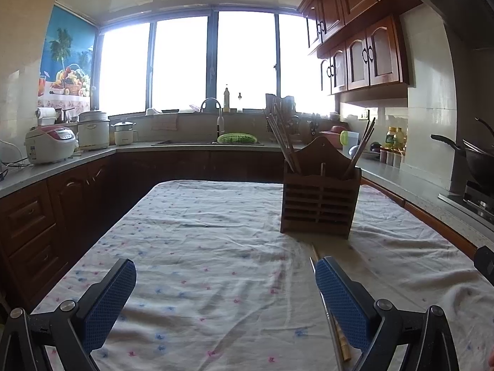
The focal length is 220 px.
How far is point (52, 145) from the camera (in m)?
0.86
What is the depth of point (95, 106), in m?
1.95
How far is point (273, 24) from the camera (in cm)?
168.4
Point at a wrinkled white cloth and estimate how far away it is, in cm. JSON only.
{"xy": [221, 325], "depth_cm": 20.1}
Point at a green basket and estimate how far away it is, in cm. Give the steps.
Location: (231, 138)
Edges: (218, 138), (256, 138)
Apparent size = 256 - 218 = 38 px
Actual size ≈ 27.7 cm
Depth = focal length * actual size / apparent size = 220 * 27.7 / 38 = 160.4 cm
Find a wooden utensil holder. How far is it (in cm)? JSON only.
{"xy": [315, 203], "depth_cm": 37.4}
